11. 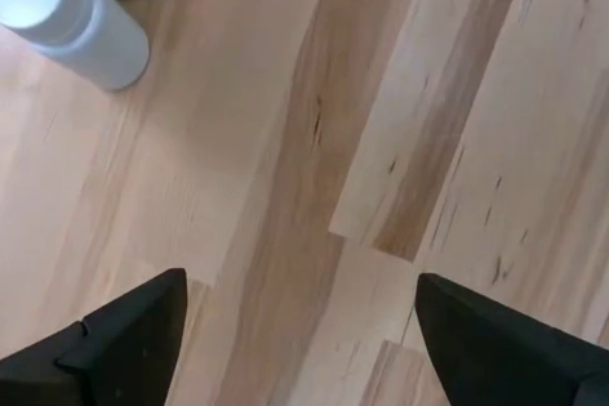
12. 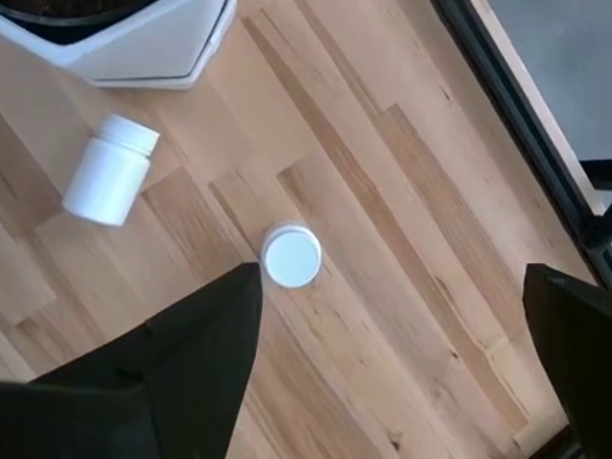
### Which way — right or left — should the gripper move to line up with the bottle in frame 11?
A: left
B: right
A

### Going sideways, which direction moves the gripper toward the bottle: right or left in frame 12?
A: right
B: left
B

